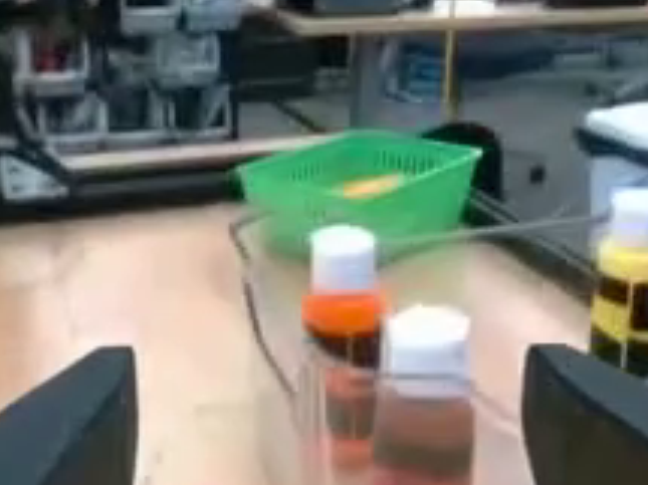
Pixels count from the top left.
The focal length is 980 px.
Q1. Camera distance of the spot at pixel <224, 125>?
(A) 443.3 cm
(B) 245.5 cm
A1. (B)

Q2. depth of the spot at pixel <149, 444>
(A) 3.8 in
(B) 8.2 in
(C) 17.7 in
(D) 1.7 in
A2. (C)

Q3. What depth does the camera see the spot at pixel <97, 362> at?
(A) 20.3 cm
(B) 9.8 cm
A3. (B)

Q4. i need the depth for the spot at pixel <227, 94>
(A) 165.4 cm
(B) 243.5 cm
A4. (B)

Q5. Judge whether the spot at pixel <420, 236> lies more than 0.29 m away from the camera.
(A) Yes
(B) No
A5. (A)

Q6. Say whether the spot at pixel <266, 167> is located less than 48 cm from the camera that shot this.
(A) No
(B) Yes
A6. (A)

